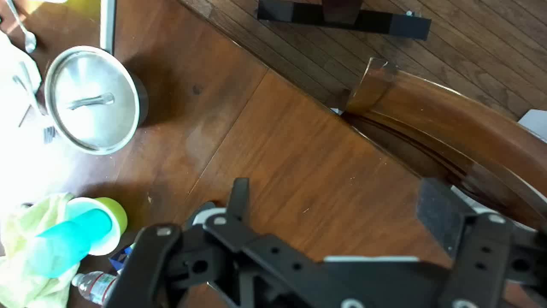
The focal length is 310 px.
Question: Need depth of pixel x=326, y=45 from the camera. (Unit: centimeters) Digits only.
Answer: 130.3

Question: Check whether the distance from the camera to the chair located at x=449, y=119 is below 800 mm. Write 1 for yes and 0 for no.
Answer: 1

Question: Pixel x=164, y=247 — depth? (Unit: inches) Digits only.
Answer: 3.9

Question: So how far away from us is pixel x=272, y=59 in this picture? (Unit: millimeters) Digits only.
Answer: 1362

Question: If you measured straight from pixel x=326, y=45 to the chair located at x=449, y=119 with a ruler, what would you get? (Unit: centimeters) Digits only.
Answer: 96.6

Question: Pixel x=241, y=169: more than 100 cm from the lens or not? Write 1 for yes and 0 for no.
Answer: 0

